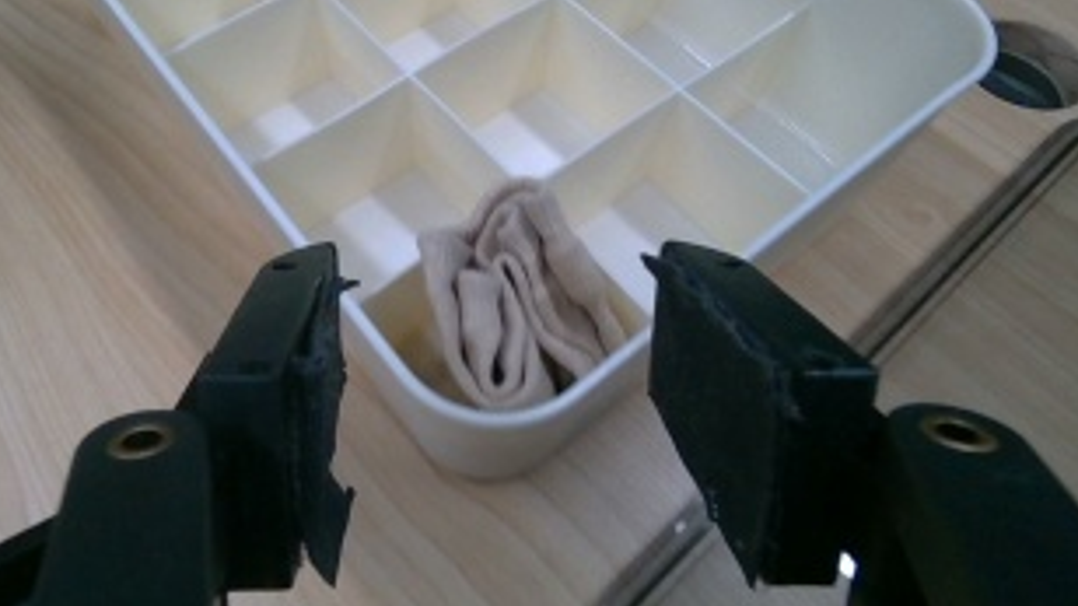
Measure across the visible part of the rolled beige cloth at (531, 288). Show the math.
Real size ~ 4.6 cm
Edges: (443, 341), (590, 254)
Size in pixels = sqrt((590 - 443)**2 + (341 - 254)**2) = 171 px
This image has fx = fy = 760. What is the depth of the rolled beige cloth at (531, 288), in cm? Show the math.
Depth = focal length * real size / size in pixels = 760 * 4.6 / 171 = 20.4 cm
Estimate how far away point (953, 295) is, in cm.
25.0
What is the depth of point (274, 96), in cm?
29.4
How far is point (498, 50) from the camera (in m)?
0.27
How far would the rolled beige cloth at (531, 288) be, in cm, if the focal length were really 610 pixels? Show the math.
Depth = focal length * real size / size in pixels = 610 * 4.6 / 171 = 16.4 cm
